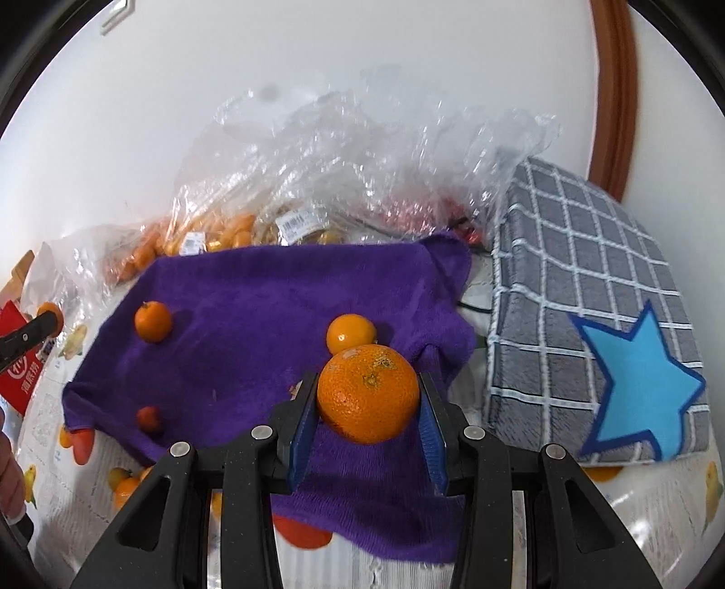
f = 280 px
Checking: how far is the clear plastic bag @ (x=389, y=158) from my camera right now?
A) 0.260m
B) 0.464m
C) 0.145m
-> A)
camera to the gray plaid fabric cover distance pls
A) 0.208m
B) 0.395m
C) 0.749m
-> A)
